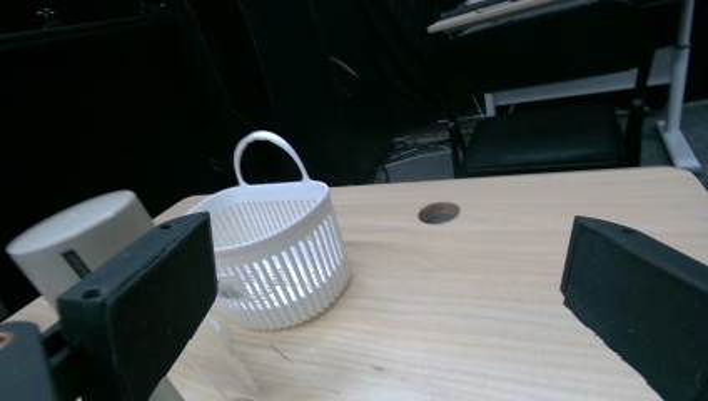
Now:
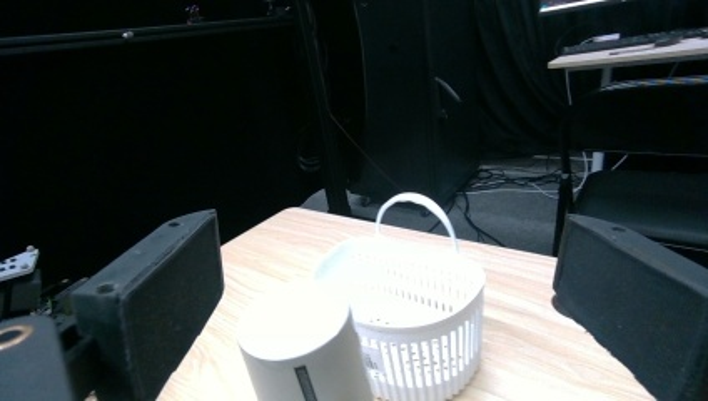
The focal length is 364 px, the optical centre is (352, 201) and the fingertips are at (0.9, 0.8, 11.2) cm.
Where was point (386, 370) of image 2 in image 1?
[251, 295]
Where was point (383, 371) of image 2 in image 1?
[249, 298]
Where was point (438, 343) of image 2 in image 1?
[289, 255]
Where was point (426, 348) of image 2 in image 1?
[279, 262]
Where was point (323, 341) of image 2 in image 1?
[89, 225]
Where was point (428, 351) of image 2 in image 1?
[282, 265]
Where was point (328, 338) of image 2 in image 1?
[97, 223]
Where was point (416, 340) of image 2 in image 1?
[266, 255]
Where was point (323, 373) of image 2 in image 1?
[97, 255]
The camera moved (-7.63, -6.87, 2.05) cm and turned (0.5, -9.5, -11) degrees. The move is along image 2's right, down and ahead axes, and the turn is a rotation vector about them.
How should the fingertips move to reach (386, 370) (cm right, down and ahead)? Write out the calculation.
Same point in image 1: (251, 295)
Lens distortion: small
With the camera's turn undone = (251, 295) rotated by (-0.5, 9.5, 11) degrees = (298, 280)
Disparity in y = 280 - 370 = -90 px
Pixels from centre = 280 - 201 = 79 px
Depth = (focal length × move down - pixels from centre × move ahead) / disparity = (364 × (-6.87) - 79 × 2.05) / (-90) = (-2500.68 - 161.95) / (-90) = -2662.63 / (-90) = 29.6 cm
Right of the camera = (x - centre x) × depth / focal length = (386 - 352) × 29.6 / 364 = 2.8 cm
Down from the camera = (y - centre y) × depth / focal length = (370 - 201) × 29.6 / 364 = 13.7 cm
From the fingertips = (right, down, depth) - fingertips = (2.8, 13.7, 29.6) - (0.9, 0.8, 11.2) = (1.9, 12.9, 18.4) cm
Is that point where the fingertips would close? no
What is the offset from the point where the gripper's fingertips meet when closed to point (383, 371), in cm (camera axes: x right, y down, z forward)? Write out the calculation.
Same point in image 1: (249, 298)
Lens distortion: small
With the camera's turn undone = (249, 298) rotated by (-0.5, 9.5, 11) degrees = (295, 283)
Disparity in x = 295 - 383 = -88 px
Pixels from centre = 295 - 352 = -57 px
Depth = (focal length × move right - pixels from centre × move ahead) / disparity = (364 × (-7.63) - (-57) × 2.05) / (-88) = (-2777.32 - (-116.85)) / (-88) = -2660.47 / (-88) = 30.2 cm
Right of the camera = (x - centre x) × depth / focal length = (383 - 352) × 30.2 / 364 = 2.6 cm
Down from the camera = (y - centre y) × depth / focal length = (371 - 201) × 30.2 / 364 = 14.1 cm
From the fingertips = (right, down, depth) - fingertips = (2.6, 14.1, 30.2) - (0.9, 0.8, 11.2) = (1.7, 13.3, 19.0) cm
Is that point where the fingertips would close? no
